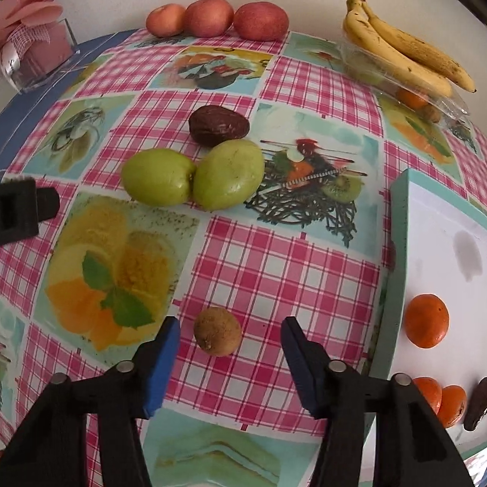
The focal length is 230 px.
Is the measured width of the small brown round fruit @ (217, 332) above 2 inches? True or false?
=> false
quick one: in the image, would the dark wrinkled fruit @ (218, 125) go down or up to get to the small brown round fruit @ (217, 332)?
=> down
